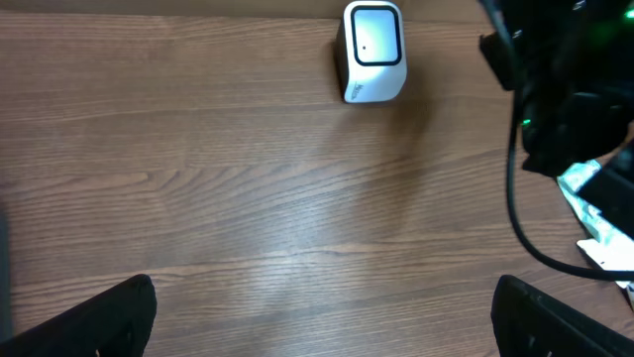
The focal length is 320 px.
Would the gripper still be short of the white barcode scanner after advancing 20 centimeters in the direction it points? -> yes
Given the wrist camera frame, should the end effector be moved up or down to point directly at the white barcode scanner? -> up
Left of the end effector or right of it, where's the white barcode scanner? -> right
